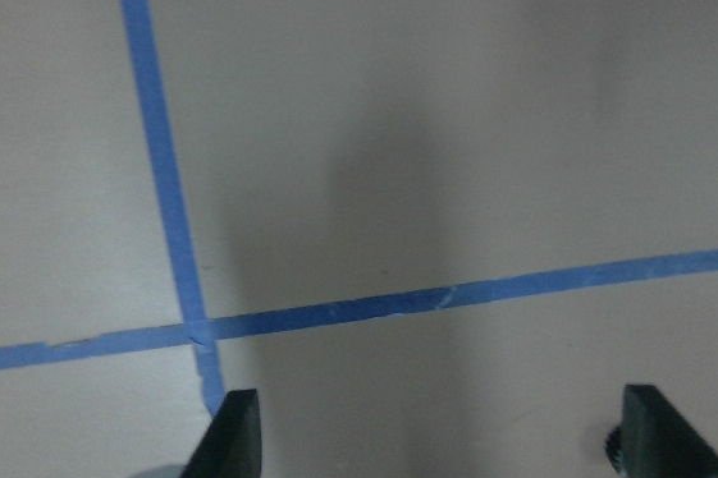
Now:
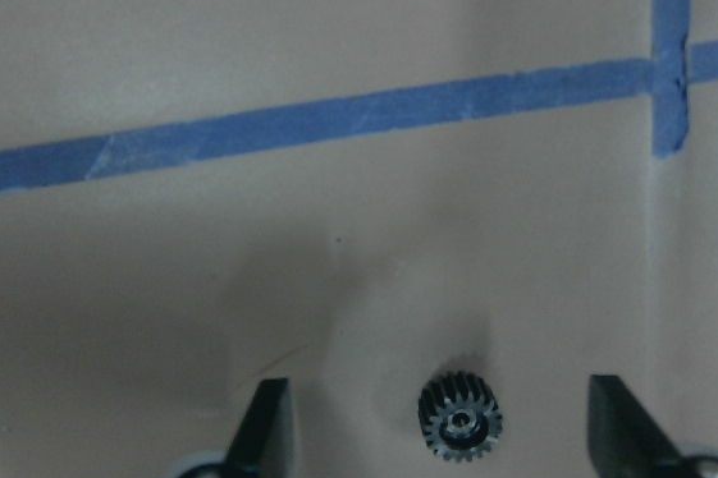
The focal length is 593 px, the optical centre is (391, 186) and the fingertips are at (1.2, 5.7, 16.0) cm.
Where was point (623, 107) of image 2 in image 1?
out of view
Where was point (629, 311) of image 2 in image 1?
out of view
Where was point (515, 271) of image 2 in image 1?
[669, 366]
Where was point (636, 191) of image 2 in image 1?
out of view
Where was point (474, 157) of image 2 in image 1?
[651, 299]
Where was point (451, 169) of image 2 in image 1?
[638, 306]
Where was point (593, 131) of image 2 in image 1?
out of view
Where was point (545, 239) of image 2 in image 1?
[689, 347]
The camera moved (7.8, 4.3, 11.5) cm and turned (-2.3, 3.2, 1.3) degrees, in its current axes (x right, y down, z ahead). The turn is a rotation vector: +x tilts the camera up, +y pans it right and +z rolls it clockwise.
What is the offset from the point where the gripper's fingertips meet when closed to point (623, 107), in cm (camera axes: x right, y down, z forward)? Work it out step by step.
Match in image 1: out of view, so can't triangulate
Estimated depth ≈ 15.1 cm
Right of the camera = (x - centre x) · depth / focal length = (623 - 391) · 15.1 / 593 = 5.9 cm
Down from the camera = (y - centre y) · depth / focal length = (107 - 186) · 15.1 / 593 = -2.0 cm
Offset = (right, down, depth) - fingertips = (5.9, -2.0, 15.1) - (1.2, 5.7, 16.0) = (4.7, -7.7, -0.9) cm
Is that point where the fingertips would close? no
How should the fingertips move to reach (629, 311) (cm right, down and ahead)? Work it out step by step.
Match in image 1: out of view, so can't triangulate
Estimated depth ≈ 16.7 cm
Right of the camera = (x - centre x) · depth / focal length = (629 - 391) · 16.7 / 593 = 6.7 cm
Down from the camera = (y - centre y) · depth / focal length = (311 - 186) · 16.7 / 593 = 3.5 cm
Offset = (right, down, depth) - fingertips = (6.7, 3.5, 16.7) - (1.2, 5.7, 16.0) = (5.5, -2.2, 0.7) cm
Is that point where the fingertips would close? no
